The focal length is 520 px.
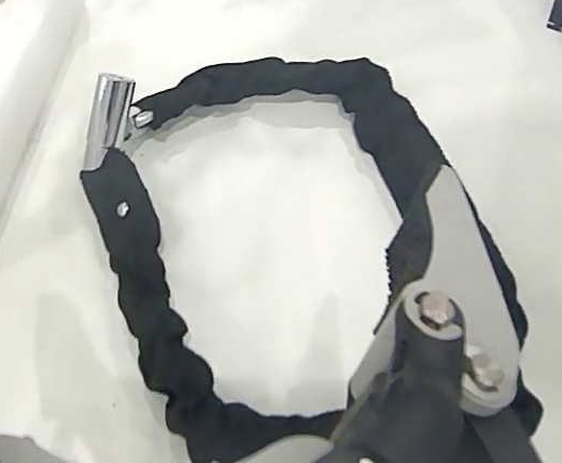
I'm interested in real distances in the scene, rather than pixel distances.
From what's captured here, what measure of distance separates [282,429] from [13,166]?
0.168m

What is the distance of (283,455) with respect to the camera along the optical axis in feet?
0.231

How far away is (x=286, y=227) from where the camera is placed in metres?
0.264

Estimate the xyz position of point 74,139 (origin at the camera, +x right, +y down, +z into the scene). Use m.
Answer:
(-0.110, -0.048, 0.265)

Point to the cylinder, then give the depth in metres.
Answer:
(110, 113), 0.243 metres

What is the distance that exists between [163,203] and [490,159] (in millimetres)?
176

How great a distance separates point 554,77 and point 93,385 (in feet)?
3.896

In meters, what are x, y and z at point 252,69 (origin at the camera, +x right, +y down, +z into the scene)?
(-0.014, -0.089, 0.283)

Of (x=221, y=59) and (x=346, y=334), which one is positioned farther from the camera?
(x=221, y=59)

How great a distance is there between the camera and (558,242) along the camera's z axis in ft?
0.937

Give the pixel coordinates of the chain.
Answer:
(275, 82)

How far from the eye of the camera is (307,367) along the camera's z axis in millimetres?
239

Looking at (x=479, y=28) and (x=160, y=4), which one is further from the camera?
(x=479, y=28)

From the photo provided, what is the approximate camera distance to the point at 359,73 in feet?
0.947

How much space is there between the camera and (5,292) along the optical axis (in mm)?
224

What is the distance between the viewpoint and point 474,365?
0.091 meters

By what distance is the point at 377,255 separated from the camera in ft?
0.874

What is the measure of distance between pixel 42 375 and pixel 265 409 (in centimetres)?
9.3

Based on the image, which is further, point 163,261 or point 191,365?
point 163,261
